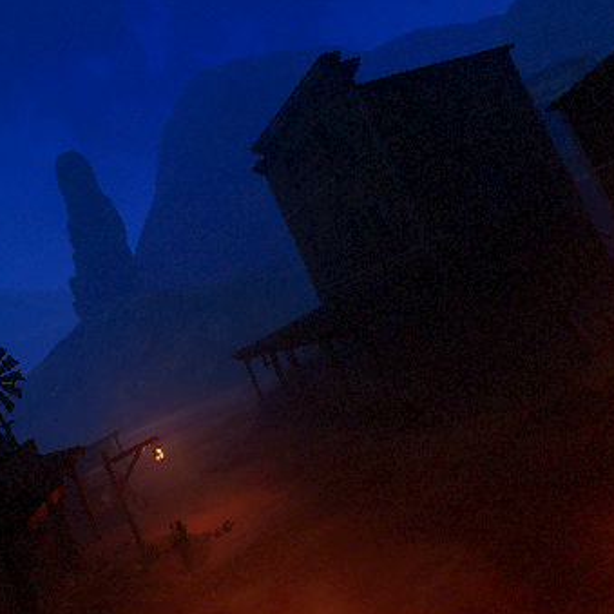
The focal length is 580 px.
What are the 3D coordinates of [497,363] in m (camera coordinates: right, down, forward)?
(6.68, 1.82, 20.64)

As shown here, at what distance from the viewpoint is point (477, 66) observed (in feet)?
73.2

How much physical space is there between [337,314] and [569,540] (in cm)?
1369

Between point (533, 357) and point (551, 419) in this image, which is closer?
point (551, 419)

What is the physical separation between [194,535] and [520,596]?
11566 millimetres

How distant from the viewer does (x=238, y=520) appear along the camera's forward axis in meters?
18.0

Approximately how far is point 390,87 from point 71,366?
69.6 meters

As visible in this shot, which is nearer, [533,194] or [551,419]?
[551,419]

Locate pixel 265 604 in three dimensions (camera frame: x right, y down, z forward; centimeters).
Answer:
(-79, 570, 1238)

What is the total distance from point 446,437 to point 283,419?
43.8 ft

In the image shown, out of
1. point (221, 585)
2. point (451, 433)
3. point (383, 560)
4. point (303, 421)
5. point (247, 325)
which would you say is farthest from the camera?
point (247, 325)

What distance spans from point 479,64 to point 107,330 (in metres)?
66.0

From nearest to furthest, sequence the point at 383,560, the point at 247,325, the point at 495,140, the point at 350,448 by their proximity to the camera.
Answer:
1. the point at 383,560
2. the point at 350,448
3. the point at 495,140
4. the point at 247,325

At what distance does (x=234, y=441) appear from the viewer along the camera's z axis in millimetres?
29706

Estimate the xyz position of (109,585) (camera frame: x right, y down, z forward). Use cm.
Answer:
(-465, 644, 1495)

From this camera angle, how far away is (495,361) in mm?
20627

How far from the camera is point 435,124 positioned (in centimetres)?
2107

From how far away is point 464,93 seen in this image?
2185cm

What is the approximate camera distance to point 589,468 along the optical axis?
11.5m

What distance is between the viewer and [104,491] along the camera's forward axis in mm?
25384

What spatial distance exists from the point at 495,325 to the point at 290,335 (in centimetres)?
832

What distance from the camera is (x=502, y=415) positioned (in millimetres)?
16231
